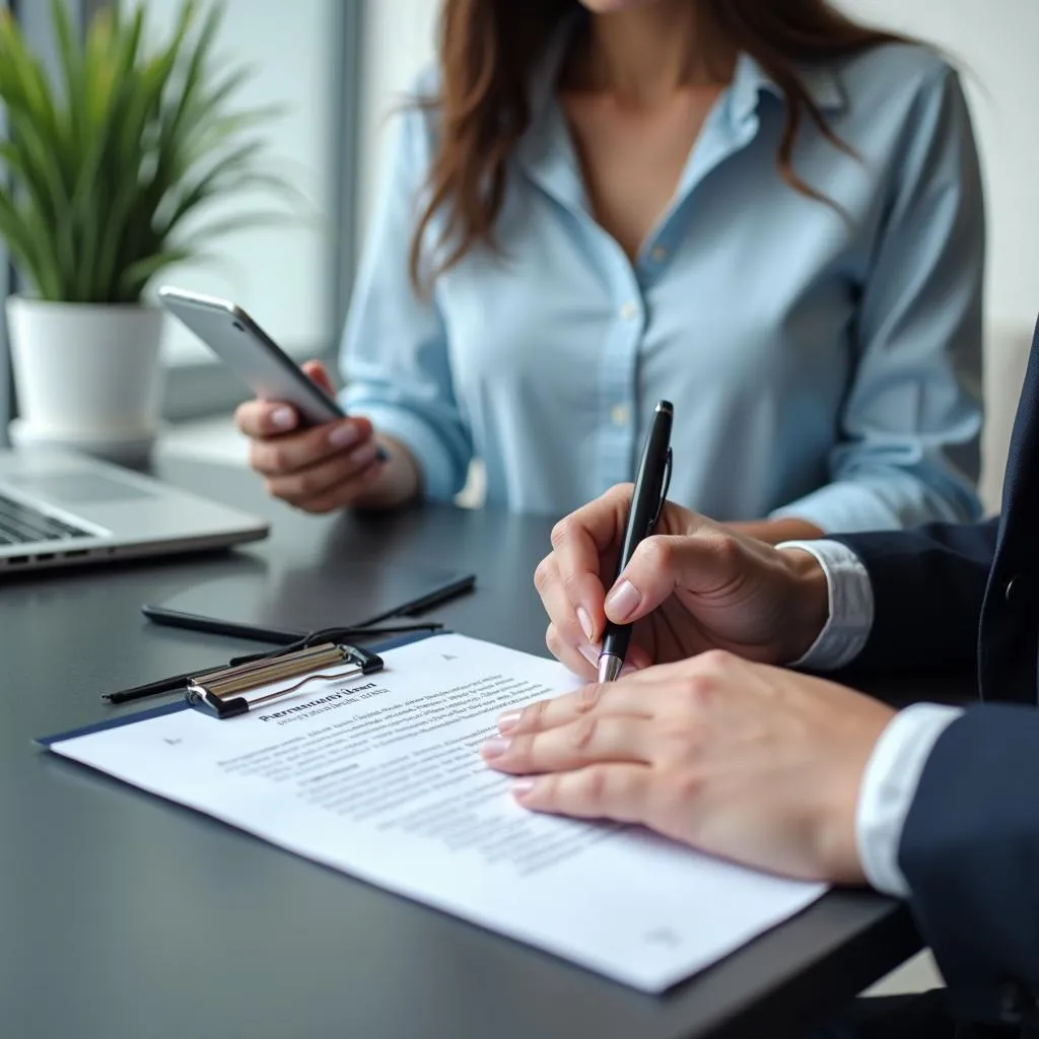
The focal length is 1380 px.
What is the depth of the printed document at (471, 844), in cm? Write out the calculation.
Edge pixels: (50, 742), (823, 892)
Real size across the view ≈ 32.7 cm
Apparent size = √((823 − 50)² + (892 − 742)²) = 787 px
Depth = focal length × real size ÷ apparent size = 1380 × 32.7 ÷ 787 = 57.3 cm
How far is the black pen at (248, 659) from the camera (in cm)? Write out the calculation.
Edge pixels: (102, 700), (436, 622)
Real size across the view ≈ 18.6 cm
Apparent size = √((436 − 102)² + (700 − 622)²) = 343 px
Depth = focal length × real size ÷ apparent size = 1380 × 18.6 ÷ 343 = 74.8 cm
